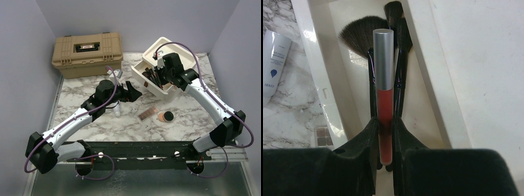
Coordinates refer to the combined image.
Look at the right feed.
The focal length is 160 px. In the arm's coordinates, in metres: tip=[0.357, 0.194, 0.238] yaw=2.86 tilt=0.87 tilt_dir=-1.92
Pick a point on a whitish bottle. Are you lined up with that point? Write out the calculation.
Whitish bottle: at (274, 53)
Going straight down, the gripper lands at: (388, 120)
Offset right in the image ~ -0.218 m
Offset up in the image ~ 0.112 m
Image right, in the arm's axes = (cos(yaw), sin(yaw)) = (cos(2.86), sin(2.86)) = (-0.961, 0.278)
Image up, in the arm's axes = (-sin(yaw), cos(yaw)) = (-0.278, -0.961)
Move = offset right * image right + offset up * image up = -0.218 * (-0.961, 0.278) + 0.112 * (-0.278, -0.961) = (0.178, -0.168) m
Goal = tip + move = (0.357, 0.194) + (0.178, -0.168) = (0.535, 0.026) m
Length of the move = sqrt(0.178**2 + (-0.168)**2) = 0.245 m
Lined up (within 0.02 m)? 0.245 >= 0.02, so no
